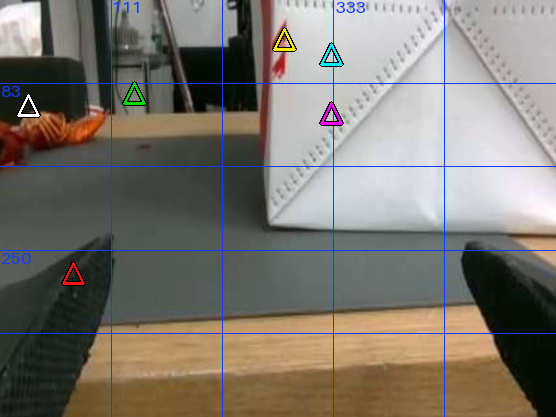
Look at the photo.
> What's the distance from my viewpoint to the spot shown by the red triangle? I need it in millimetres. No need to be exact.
~95 mm
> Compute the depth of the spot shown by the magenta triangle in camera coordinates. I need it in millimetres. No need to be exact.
~242 mm
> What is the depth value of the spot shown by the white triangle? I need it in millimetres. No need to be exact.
~652 mm
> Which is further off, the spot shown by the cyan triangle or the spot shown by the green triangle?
the spot shown by the green triangle
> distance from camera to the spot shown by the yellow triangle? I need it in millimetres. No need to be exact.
~235 mm
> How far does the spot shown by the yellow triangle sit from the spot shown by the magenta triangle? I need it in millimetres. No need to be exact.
~40 mm
